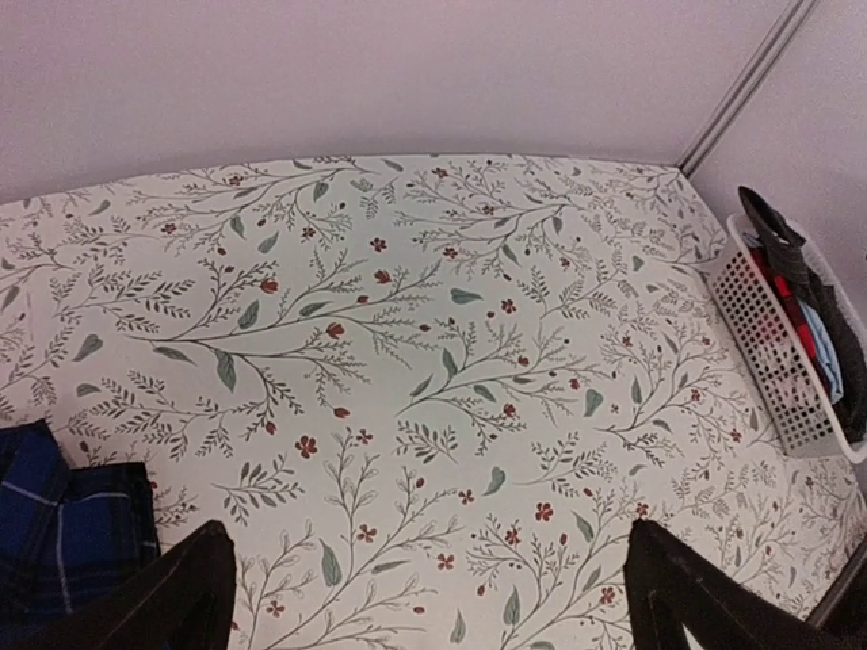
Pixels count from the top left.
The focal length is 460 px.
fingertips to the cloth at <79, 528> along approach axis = 6.6 cm
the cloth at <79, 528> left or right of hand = left
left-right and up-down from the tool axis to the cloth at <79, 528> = left: 21.1 cm, down: 11.4 cm
